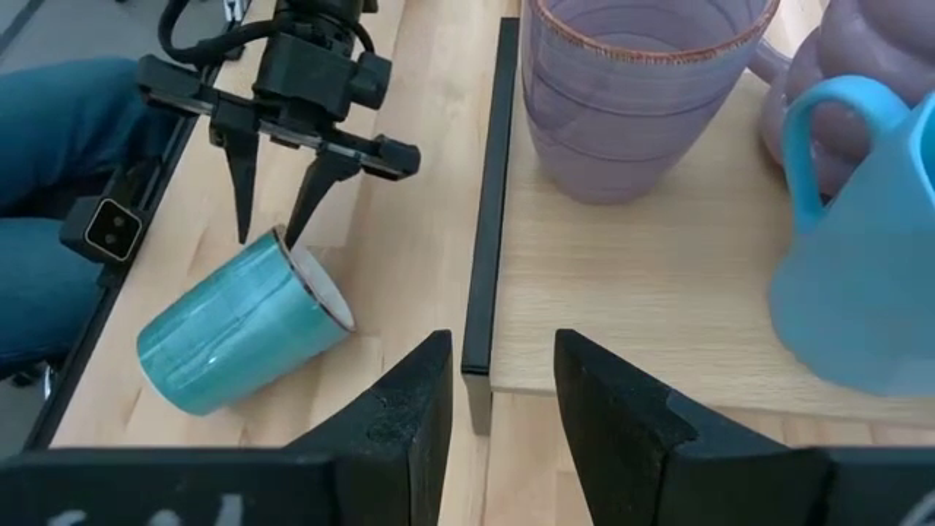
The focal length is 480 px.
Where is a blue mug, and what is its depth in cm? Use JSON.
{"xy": [852, 290], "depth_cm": 16.3}
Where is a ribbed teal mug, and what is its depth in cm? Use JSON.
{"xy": [265, 314], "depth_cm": 30.9}
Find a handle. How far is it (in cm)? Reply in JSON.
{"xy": [855, 89], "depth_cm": 16.2}
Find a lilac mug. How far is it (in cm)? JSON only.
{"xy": [634, 63], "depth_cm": 15.9}
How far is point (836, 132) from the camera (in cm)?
20.2
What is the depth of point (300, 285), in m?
0.321
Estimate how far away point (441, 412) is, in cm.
8.5
